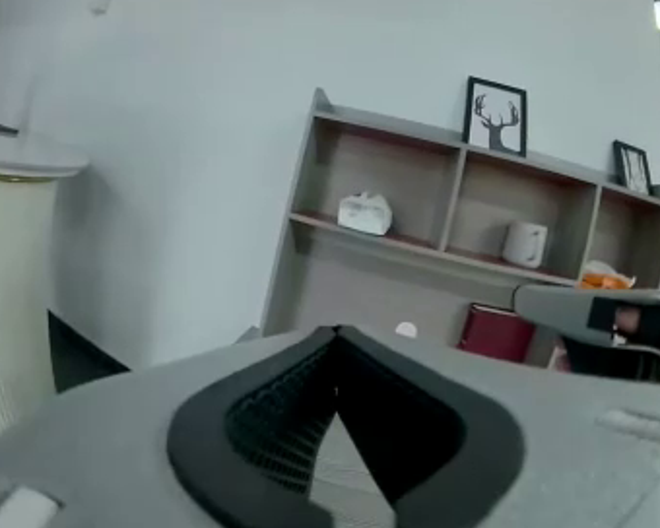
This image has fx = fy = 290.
Estimate, in the real 3D scene, the distance from point (476, 243) to point (575, 301). Use inches.
Answer: 22 inches
Find the distance between point (476, 243) and the camera. Use inches.
Answer: 26 inches
Tell me the distance from the viewpoint to point (214, 214). Use inches.
Answer: 29 inches
How far apart are point (127, 39) and point (387, 144) in real space, point to point, in inches?
Answer: 38 inches
Tell me the distance from the viewpoint to point (387, 144). Use inches.
Answer: 25 inches
What distance separates point (569, 134) from the camera, in inches?
Answer: 22 inches
Straight-line distance, point (569, 131) to point (214, 214), in inches?
Answer: 37 inches
what depth is point (127, 39) at
Use inches.
Answer: 27 inches
